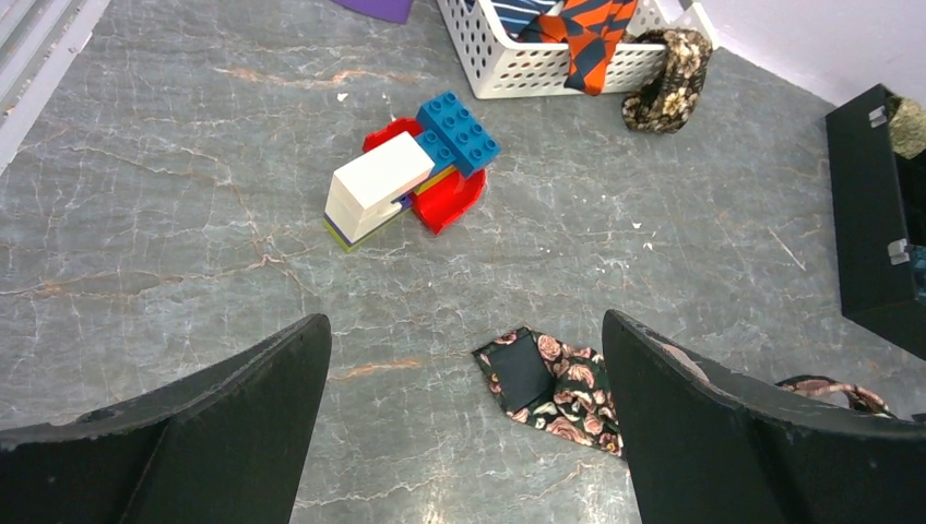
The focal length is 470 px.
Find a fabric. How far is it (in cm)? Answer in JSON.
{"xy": [661, 104], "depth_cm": 49.6}
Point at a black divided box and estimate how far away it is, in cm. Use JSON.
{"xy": [879, 180], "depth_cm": 59.8}
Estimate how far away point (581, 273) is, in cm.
44.3
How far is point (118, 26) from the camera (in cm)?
35.9
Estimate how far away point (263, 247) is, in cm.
34.3
